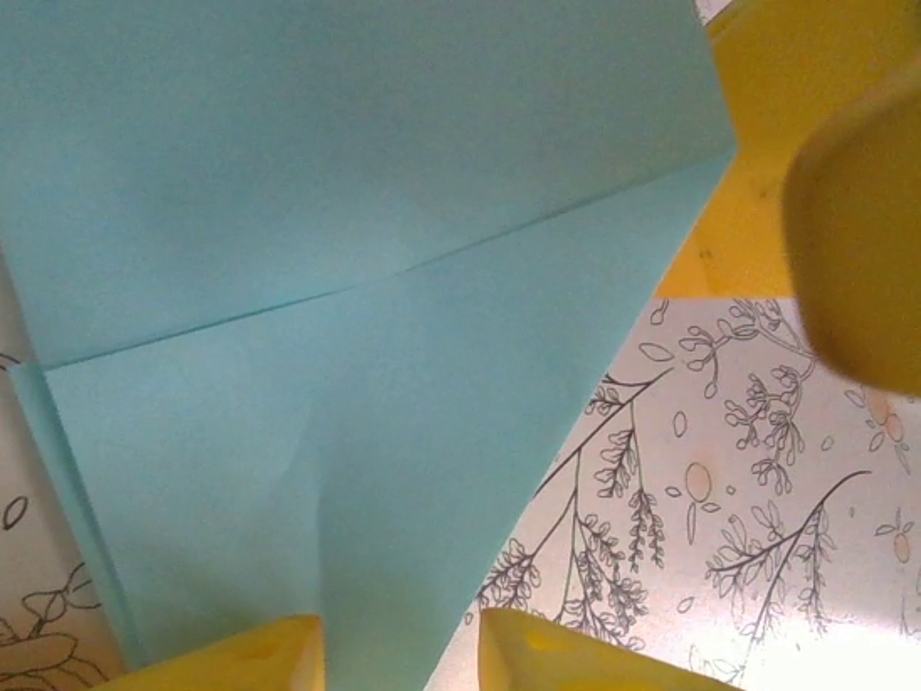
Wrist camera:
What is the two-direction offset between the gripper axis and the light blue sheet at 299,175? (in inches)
left: 0.6 in and up: 2.4 in
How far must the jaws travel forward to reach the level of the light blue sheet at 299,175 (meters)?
0.031 m
